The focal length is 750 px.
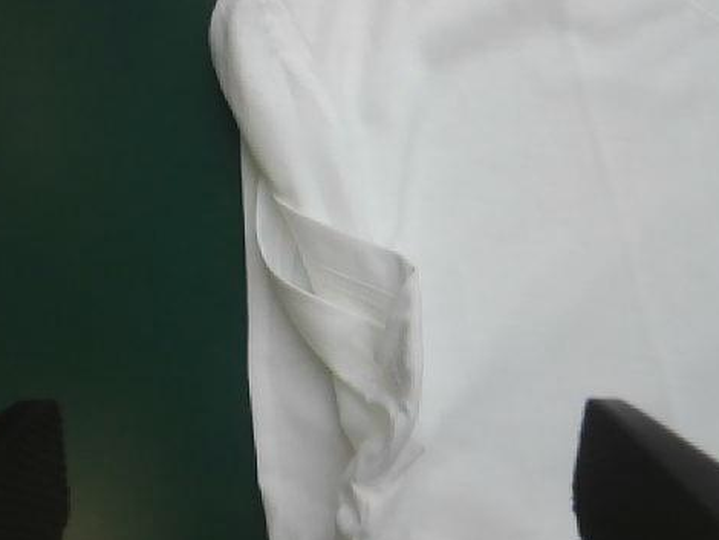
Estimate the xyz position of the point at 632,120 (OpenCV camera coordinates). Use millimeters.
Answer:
(114, -63, 326)

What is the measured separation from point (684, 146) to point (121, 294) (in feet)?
0.795

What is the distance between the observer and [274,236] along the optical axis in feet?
1.036

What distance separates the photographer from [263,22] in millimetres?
328

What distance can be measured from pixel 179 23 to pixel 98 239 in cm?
10.7

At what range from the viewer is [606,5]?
1.104ft

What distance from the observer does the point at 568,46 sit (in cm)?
33.3

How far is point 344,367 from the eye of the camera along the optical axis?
0.288 m

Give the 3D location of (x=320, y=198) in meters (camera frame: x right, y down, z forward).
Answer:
(-0.016, -0.030, 0.317)

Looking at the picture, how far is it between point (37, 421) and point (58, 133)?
0.838 feet

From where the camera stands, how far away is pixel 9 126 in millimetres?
332

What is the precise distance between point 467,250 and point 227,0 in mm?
150

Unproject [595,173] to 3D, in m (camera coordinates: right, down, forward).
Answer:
(0.098, -0.040, 0.321)

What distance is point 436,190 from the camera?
0.319 m

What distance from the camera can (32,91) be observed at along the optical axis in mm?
336

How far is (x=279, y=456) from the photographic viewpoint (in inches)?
11.61

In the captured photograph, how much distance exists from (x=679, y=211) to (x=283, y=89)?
0.171 m

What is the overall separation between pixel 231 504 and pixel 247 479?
0.011 meters
